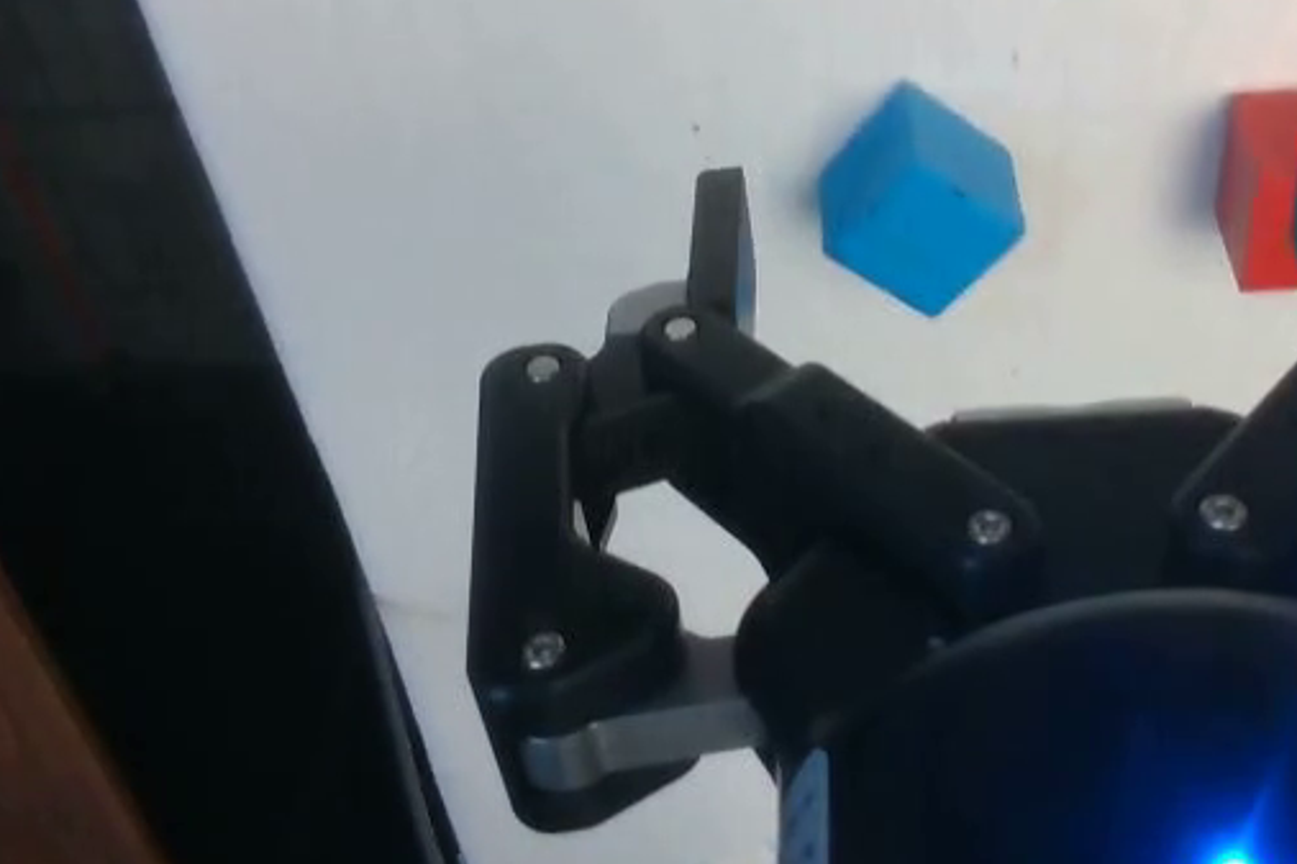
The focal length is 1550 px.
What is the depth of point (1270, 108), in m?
0.526
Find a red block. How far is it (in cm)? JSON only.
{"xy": [1272, 124], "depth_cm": 51.9}
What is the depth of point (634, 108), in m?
0.546
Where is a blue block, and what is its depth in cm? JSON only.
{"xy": [918, 193], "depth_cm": 50.8}
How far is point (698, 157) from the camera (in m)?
0.560
